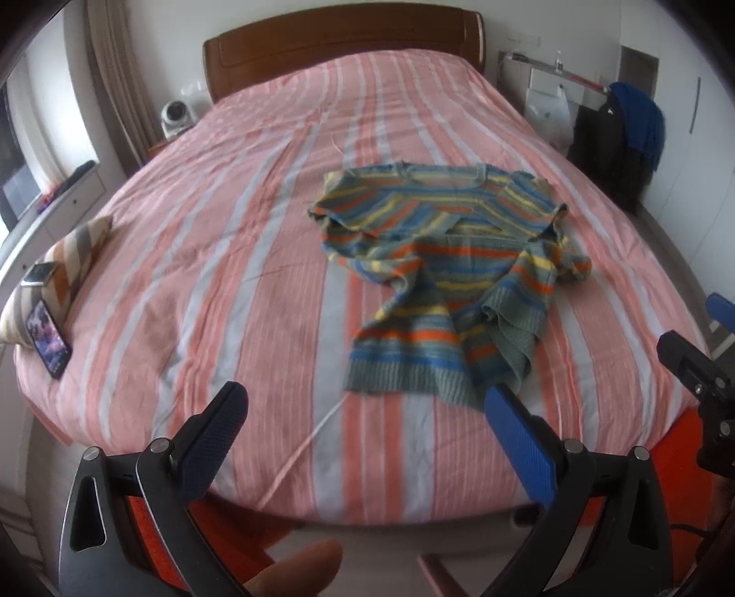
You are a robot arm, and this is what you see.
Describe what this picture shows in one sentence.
A striped knit sweater lies partly bunched up on a bed with a pink striped cover in a bedroom, with black and blue grippers in the foreground.

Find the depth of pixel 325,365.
Approx. 253 mm

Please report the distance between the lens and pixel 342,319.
Approx. 282 mm

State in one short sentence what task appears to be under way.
Someone seems to be using grippers to fold or straighten a piece of clothing on a bed.

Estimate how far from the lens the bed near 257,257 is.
Approx. 348 mm

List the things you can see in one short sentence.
In view are a bed with a wooden headboard, a striped sweater, a striped cushion, a phone, a white camera-like device, curtains, dark and blue clothes, white cabinets and grippers.

